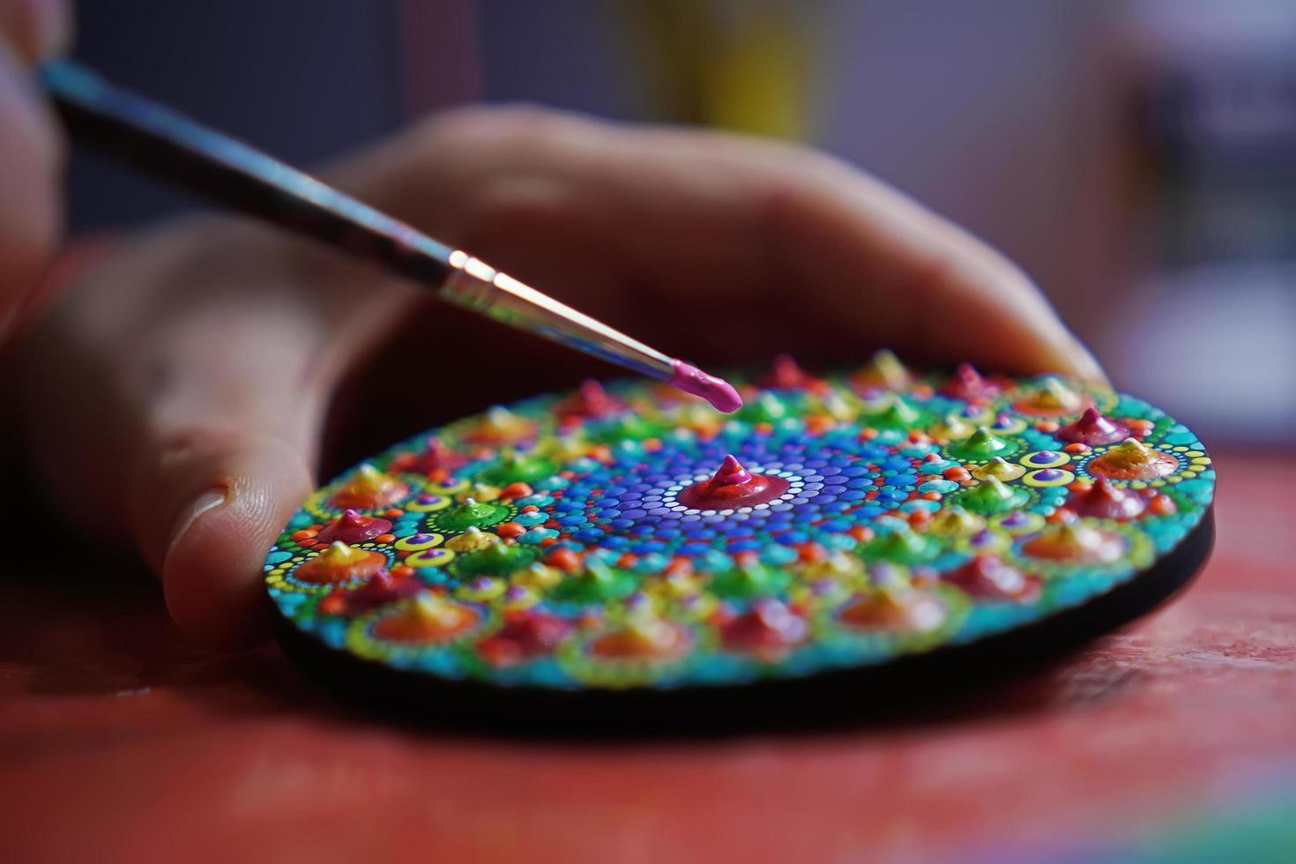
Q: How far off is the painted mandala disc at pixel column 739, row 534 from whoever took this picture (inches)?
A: approx. 6.6 in
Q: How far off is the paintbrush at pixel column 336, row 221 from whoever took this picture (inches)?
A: approx. 7.7 in
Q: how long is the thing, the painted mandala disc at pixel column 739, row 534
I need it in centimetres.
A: approx. 8.6 cm
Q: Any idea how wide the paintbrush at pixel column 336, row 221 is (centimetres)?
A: approx. 0.5 cm
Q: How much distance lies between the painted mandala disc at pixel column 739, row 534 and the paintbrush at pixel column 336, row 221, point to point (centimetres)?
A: approx. 5.8 cm
